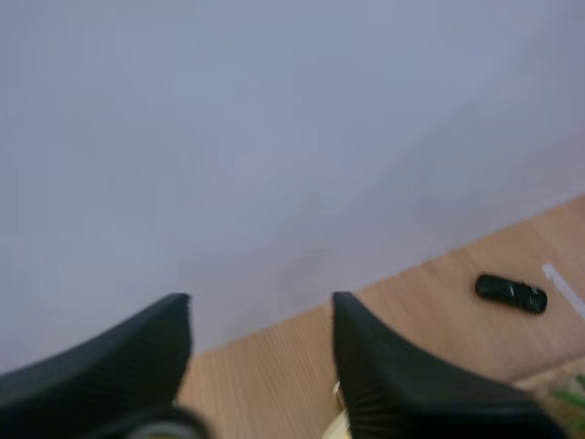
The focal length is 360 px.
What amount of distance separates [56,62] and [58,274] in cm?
15.1

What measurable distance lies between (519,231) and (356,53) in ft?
1.17

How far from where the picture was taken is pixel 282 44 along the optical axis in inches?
6.13

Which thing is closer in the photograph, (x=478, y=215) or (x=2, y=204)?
(x=2, y=204)

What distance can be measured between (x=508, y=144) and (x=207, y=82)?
24.3 cm

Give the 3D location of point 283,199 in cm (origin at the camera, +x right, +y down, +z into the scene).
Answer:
(-1.0, -1.3, 24.5)

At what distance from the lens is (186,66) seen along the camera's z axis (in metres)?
0.15

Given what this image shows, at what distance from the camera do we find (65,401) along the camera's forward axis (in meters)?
0.06

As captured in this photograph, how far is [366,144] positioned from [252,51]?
99 mm

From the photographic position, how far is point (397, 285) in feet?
1.38

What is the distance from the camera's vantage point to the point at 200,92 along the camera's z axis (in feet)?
0.53

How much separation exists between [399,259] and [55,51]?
1.159 ft

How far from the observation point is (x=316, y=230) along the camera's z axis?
29.3 cm

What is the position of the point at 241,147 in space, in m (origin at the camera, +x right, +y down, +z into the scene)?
(-0.031, -0.039, 0.195)

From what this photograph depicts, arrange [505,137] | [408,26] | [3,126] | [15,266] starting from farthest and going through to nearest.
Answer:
[505,137] > [15,266] > [408,26] > [3,126]

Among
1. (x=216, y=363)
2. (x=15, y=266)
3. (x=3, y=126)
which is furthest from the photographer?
(x=216, y=363)

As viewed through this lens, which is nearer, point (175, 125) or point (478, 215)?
point (175, 125)

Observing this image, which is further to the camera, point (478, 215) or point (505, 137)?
point (478, 215)

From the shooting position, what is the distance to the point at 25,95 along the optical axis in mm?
138

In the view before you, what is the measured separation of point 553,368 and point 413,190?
0.23 meters

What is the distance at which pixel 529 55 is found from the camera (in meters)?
0.21

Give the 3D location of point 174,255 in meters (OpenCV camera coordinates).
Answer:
(-0.090, 0.027, 0.255)

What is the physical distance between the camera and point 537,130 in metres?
0.28
